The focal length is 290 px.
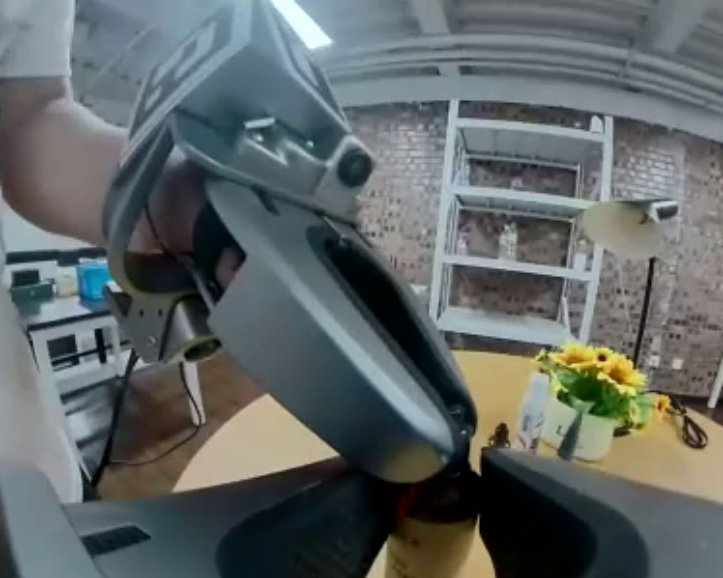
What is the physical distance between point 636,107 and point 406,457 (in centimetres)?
299.8

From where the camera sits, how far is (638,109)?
4.833ft

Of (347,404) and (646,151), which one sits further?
(646,151)

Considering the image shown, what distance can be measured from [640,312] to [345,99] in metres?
3.279

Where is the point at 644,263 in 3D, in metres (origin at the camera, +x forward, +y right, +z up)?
(1.597, 2.180, 0.239)

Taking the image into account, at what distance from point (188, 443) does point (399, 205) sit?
229.9cm

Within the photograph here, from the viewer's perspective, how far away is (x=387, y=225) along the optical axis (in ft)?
8.446

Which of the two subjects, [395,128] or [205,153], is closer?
[205,153]

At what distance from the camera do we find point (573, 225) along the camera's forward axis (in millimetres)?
1832

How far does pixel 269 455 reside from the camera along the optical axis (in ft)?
1.295

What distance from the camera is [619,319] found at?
1720 millimetres

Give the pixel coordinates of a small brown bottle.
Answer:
(430, 553)

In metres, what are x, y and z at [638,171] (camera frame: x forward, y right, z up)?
(1.560, 2.116, 1.008)

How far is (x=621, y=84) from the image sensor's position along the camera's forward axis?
151.0 cm

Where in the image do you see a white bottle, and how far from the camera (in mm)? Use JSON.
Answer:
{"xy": [536, 410], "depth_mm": 329}

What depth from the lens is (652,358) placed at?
1.586 m

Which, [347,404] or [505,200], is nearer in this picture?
[347,404]

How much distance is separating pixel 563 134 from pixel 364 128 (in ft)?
5.892

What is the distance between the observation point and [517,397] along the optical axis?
1.772ft
